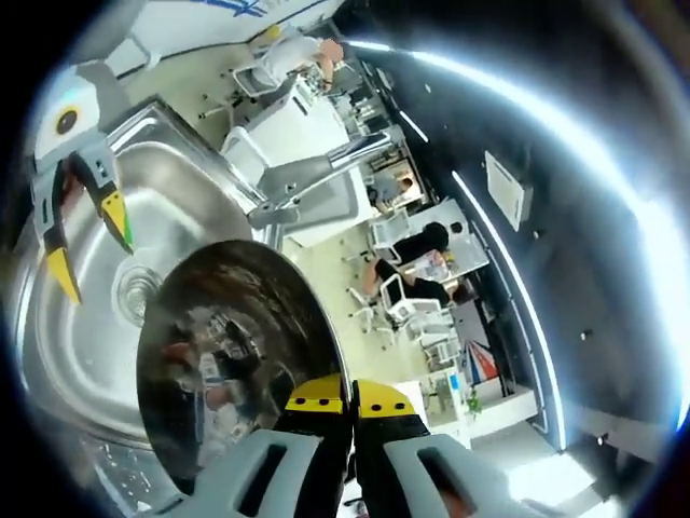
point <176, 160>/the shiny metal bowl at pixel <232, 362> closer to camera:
shiny metal bowl at pixel <232, 362>
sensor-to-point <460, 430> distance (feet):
8
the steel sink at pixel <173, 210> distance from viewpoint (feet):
1
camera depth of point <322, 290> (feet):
7
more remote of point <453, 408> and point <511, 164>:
point <453, 408>
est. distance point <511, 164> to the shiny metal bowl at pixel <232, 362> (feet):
11
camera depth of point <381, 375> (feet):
9
